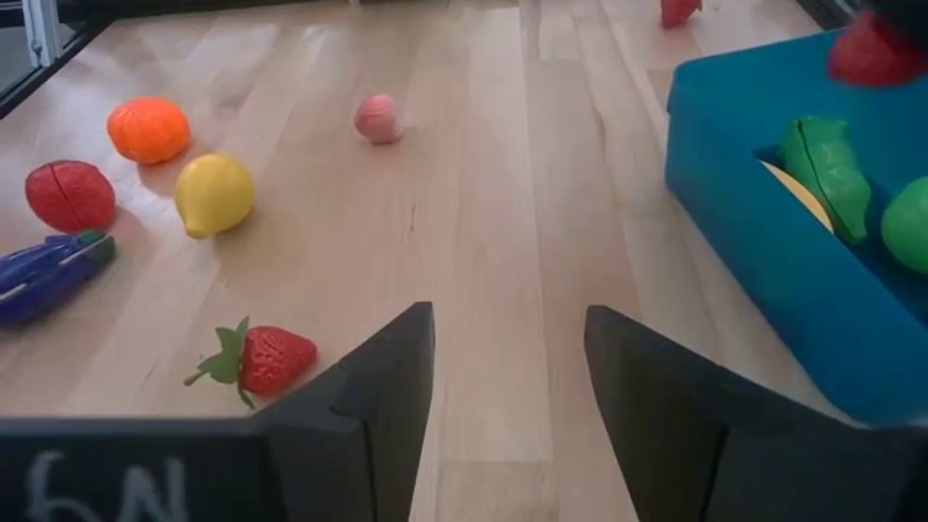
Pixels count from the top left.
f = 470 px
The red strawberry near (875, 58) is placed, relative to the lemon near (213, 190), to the right in this shot.
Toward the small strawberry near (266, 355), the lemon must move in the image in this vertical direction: down.
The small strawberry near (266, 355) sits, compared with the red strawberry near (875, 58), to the left in the photo.
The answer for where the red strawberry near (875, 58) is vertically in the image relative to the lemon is up.
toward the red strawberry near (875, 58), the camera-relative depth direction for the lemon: closer
